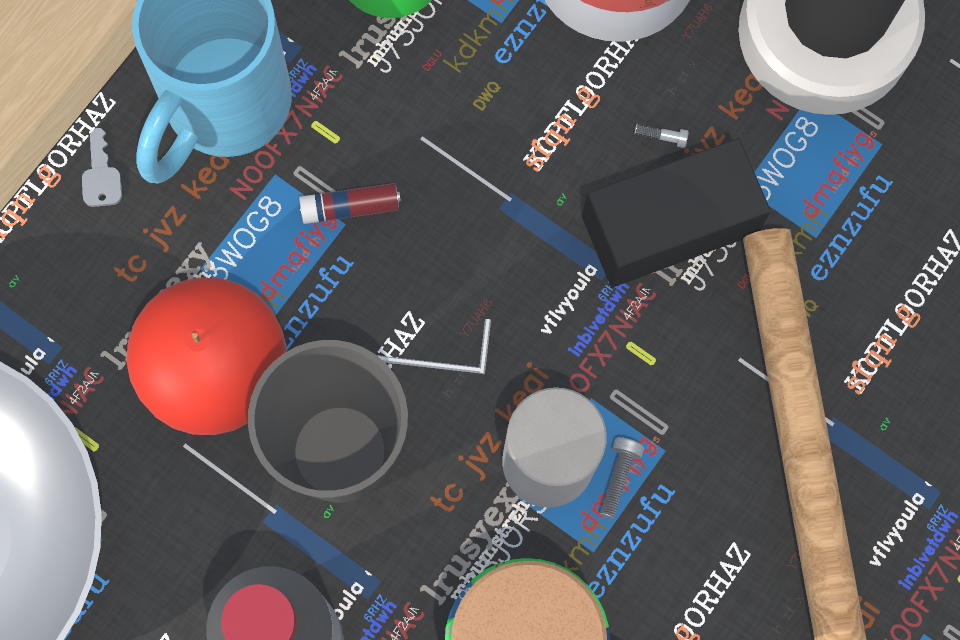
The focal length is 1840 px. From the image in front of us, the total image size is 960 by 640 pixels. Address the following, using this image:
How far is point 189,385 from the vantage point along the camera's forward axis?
0.866 m

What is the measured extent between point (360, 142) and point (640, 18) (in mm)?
159

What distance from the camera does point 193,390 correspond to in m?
0.867

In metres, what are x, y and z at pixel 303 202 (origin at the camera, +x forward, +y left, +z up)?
(0.942, 0.090, 0.060)

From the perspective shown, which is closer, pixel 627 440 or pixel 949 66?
pixel 627 440

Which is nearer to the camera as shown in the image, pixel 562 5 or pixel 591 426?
pixel 591 426

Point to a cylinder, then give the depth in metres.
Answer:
(553, 446), 0.851 metres

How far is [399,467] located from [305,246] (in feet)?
0.411

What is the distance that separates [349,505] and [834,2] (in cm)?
34.2

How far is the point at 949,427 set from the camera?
3.069 feet

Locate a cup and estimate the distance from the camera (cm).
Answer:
[328, 420], 92.7 cm

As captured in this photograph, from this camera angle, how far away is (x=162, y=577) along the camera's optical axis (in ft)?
2.990

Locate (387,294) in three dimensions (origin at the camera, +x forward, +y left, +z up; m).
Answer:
(0.946, 0.047, 0.013)

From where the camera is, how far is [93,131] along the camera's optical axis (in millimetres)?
961

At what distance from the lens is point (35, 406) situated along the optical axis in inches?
35.17

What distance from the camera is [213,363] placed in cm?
86.6

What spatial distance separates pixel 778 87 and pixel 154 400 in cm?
35.8

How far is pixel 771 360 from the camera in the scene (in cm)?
92.2

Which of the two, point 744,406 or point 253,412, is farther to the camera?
point 744,406
